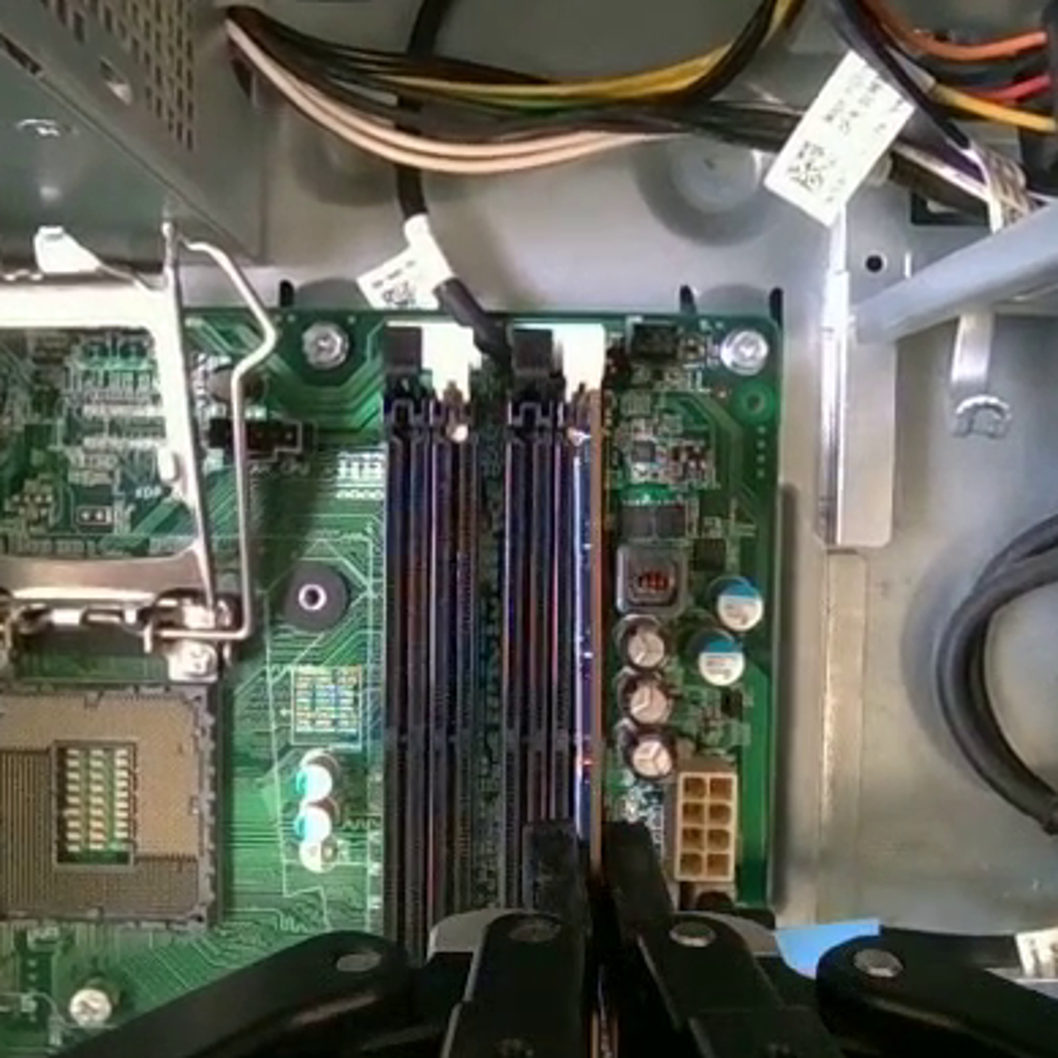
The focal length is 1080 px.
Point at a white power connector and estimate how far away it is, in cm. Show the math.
Location: (703, 820)
Edges: (703, 760), (703, 882)
Apparent span = 882 - 760 = 122 px
Physical span ≈ 2.0 cm
Depth = focal length × physical span / apparent span = 1080 × 2.0 / 122 = 17.7 cm
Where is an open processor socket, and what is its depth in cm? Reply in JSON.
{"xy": [93, 795], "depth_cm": 18.8}
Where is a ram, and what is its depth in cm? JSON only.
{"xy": [586, 651], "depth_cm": 17.4}
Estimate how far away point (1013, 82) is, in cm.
16.5
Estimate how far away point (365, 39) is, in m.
0.193
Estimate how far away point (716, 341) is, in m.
0.186
